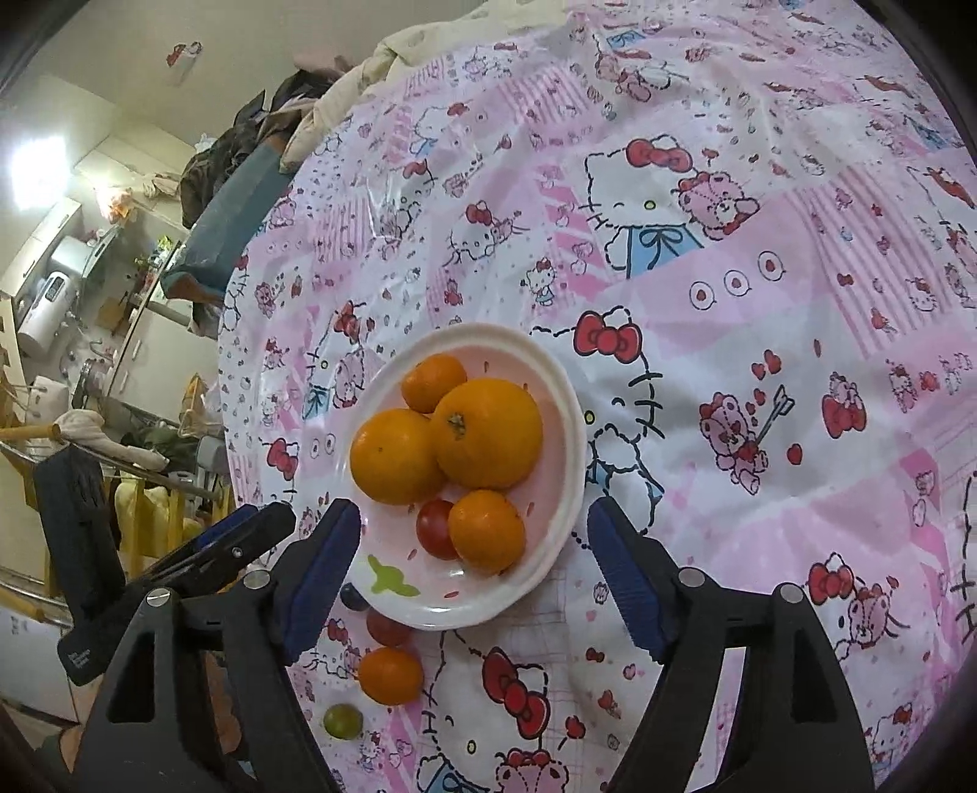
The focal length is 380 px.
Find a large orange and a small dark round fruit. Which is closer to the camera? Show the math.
Large orange: at (486, 529), depth ≈ 17.7 cm
Small dark round fruit: at (432, 518), depth ≈ 21.5 cm
Comparison: 17.7 < 21.5
Answer: large orange
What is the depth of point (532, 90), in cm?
29.5
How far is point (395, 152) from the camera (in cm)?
40.4
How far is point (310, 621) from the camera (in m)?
0.07
